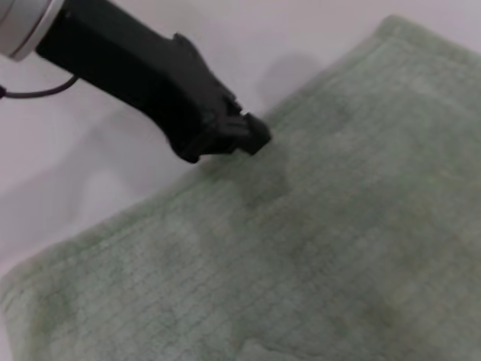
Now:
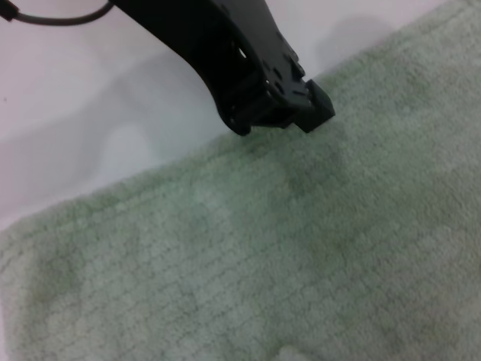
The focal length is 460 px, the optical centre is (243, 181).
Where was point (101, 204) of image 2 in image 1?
[87, 243]
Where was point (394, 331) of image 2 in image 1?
[339, 319]
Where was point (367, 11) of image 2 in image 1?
[301, 55]
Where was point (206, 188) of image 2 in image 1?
[177, 219]
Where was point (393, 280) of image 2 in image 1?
[336, 277]
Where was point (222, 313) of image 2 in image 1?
[198, 322]
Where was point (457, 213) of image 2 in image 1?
[384, 216]
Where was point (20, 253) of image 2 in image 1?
[21, 292]
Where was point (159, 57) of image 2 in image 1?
[128, 110]
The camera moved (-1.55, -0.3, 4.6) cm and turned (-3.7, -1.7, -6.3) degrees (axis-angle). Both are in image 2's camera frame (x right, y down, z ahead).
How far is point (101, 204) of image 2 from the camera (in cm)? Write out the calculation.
Match in image 1: (87, 243)
Lens distortion: small
With the camera's turn undone = (87, 243) rotated by (3.7, 1.7, 6.3) degrees = (99, 196)
Parallax in y = 196 - 204 = -8 px, too small to triangulate
Depth ≈ 25.5 cm
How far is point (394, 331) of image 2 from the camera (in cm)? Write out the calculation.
Match in image 1: (339, 319)
Lens distortion: small
With the camera's turn undone = (339, 319) rotated by (3.7, 1.7, 6.3) degrees = (338, 298)
Parallax in x = 338 - 394 = -56 px
Pixels from centre = 338 - 243 = 95 px
Depth = (focal length × move right - pixels from centre × move ahead) / parallax = (460 × (-1.55) - 95 × 4.6) / (-56) = (-713 - 437) / (-56) = -1150 / (-56) = 20.5 cm
